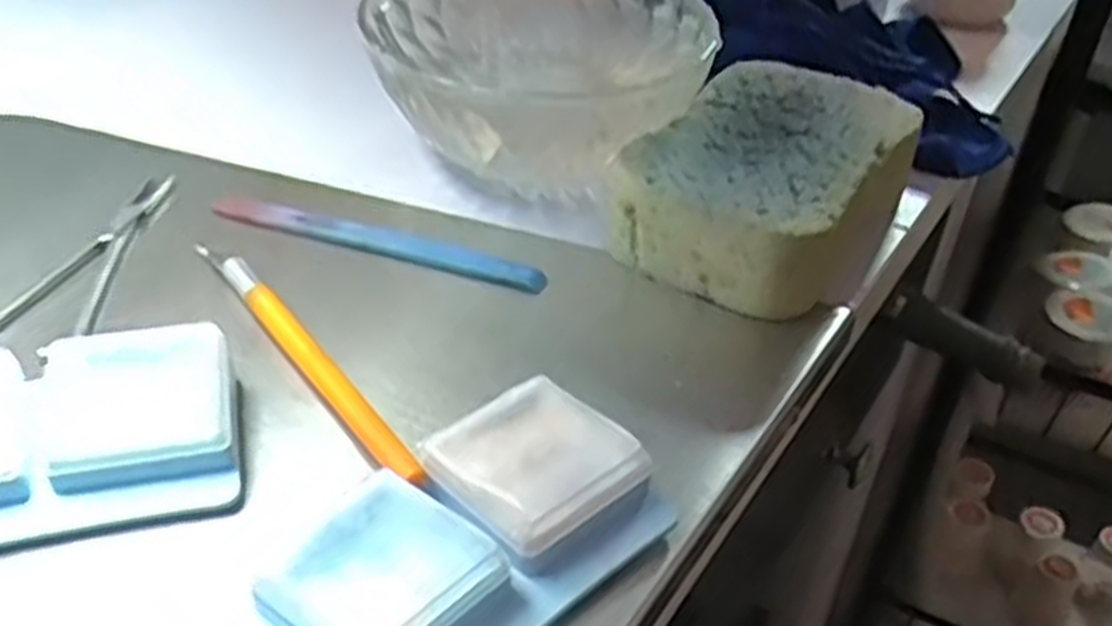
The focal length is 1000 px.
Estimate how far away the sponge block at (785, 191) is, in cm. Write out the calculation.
Endpoints: (624, 149), (877, 249)
True span ≈ 9.4 cm
Span in the image = √((877 − 624)² + (249 − 149)²) = 272 px
Depth = focal length × true span / span in the image = 1000 × 9.4 / 272 = 34.6 cm
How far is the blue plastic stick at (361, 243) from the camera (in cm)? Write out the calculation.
Endpoints: (217, 201), (547, 282)
True span ≈ 11.0 cm
Span in the image = √((547 − 217)² + (282 − 201)²) = 340 px
Depth = focal length × true span / span in the image = 1000 × 11.0 / 340 = 32.4 cm
